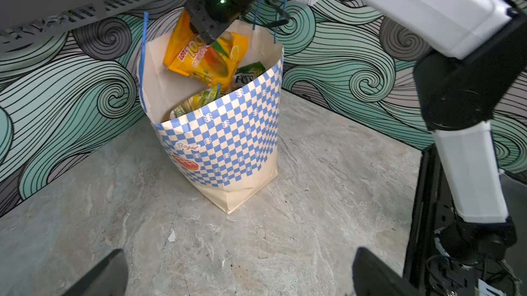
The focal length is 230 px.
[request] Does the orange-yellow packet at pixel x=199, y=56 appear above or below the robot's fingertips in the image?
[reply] above
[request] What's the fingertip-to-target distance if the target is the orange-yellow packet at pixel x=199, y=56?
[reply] around 40 centimeters
